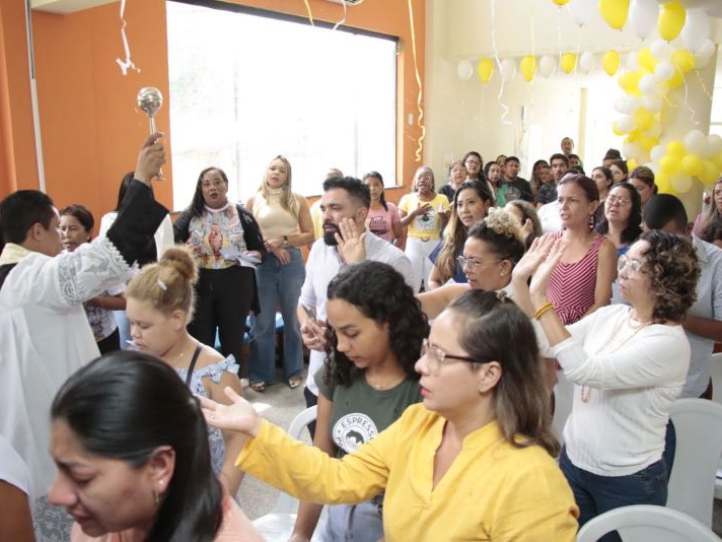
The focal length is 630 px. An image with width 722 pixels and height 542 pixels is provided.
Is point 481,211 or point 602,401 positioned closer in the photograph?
point 602,401

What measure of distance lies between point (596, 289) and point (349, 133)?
18.3 feet

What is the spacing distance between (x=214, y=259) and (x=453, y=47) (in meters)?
6.42

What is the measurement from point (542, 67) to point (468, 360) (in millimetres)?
7547

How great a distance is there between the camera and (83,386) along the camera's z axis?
2.93 feet

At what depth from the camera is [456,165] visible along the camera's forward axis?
6.49 meters

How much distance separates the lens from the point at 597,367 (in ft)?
5.55

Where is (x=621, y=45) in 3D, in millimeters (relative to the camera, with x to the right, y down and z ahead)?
(3284, -2849, 7932)

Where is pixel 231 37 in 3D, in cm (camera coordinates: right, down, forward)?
(-127, -230, 619)

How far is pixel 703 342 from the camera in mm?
2500

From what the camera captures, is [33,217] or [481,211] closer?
[33,217]

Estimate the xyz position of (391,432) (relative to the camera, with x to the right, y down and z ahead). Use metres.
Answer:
(0.07, 0.35, 1.38)

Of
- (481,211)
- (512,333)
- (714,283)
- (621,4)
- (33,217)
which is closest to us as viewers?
(512,333)

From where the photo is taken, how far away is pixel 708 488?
2129mm

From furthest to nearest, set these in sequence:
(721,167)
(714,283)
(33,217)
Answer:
(721,167) > (714,283) > (33,217)

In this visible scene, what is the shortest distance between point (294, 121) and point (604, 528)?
20.2ft

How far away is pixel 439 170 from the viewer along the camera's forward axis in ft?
30.2

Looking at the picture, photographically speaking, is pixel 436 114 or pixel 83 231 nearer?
pixel 83 231

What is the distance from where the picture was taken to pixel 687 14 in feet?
17.3

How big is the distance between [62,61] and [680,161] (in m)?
5.64

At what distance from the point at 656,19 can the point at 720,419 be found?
4.13 meters

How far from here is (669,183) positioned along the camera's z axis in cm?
637

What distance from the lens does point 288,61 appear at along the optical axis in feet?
22.6
